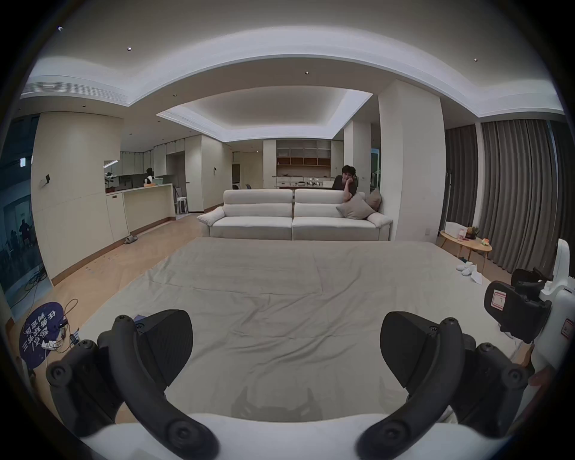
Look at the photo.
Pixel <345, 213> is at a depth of 2.41 m.
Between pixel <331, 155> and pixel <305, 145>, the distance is 1.01 m.
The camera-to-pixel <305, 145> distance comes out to 5.53 m.
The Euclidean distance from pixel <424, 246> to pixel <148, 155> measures 7.47 m.
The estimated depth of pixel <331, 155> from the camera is 5.53 m.
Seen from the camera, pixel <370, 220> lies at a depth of 2.22 m.
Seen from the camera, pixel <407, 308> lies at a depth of 0.50 m.
